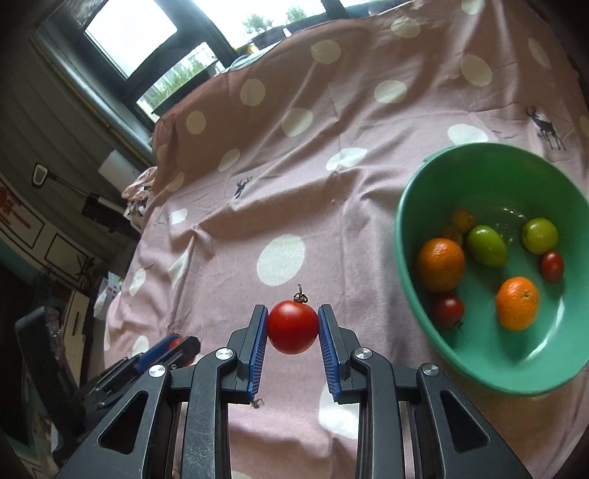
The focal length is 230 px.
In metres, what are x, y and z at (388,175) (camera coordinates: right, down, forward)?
(0.112, -0.090, 0.240)

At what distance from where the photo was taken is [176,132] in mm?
536

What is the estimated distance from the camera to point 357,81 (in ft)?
1.142

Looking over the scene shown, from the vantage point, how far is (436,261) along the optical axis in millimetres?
149

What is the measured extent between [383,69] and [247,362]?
51.6 cm

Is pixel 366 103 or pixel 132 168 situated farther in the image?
pixel 132 168

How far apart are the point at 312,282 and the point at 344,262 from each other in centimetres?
4.4

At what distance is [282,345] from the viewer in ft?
0.363

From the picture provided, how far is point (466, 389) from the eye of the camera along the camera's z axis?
11.4cm

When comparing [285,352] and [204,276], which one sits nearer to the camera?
[285,352]

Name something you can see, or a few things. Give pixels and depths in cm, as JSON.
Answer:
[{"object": "green bowl", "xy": [412, 257], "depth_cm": 16.0}, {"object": "red stemmed tomato", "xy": [292, 325], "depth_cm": 10.9}]

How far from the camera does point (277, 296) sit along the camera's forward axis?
25.5cm

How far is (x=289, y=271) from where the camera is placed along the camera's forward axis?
0.267m

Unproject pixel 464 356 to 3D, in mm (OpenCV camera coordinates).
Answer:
(139, 84, 132)

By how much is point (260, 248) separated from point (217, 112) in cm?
42.5

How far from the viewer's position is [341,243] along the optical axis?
23.6 cm

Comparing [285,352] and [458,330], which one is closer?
[285,352]

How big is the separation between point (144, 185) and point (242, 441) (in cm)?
82.4
